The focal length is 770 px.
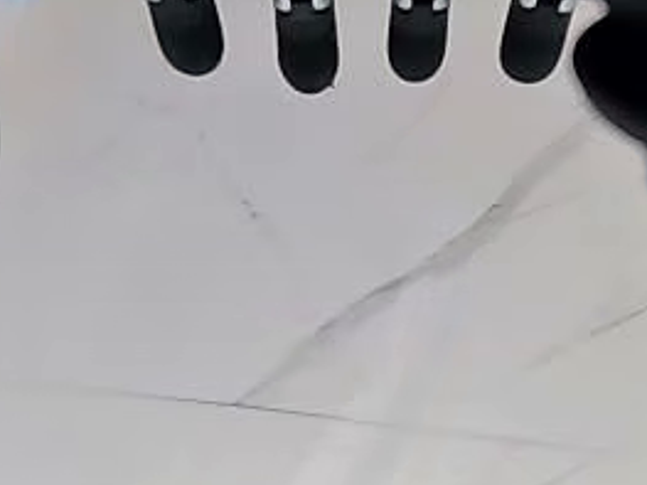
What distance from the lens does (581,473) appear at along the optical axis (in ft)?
4.180

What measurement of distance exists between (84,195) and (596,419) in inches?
35.41

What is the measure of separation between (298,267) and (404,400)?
279 millimetres

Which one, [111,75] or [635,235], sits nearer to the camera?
[111,75]

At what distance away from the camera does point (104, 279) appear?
732 millimetres

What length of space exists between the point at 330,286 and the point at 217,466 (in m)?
0.250

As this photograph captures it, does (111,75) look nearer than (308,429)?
Yes

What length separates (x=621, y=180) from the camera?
3.168 feet

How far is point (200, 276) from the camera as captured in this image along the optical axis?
0.772 m

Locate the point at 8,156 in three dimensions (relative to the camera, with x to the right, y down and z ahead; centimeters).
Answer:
(-25.1, -7.0, 65.2)

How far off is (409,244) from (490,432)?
1.292 feet

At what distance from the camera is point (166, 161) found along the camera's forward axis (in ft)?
2.304

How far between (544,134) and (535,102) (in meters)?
0.047

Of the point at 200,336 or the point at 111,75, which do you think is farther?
the point at 200,336

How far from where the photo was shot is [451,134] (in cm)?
81.3

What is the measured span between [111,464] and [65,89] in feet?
1.325

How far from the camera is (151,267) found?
0.746 meters

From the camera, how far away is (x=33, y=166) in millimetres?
662

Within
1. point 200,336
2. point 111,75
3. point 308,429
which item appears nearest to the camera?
point 111,75

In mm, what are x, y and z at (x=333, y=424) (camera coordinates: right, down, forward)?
(15, 226, 954)

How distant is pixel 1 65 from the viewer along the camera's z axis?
620mm

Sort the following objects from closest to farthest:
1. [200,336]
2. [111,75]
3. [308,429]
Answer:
[111,75] < [200,336] < [308,429]

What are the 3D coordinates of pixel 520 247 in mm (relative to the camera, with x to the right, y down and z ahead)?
(251, 7, 944)
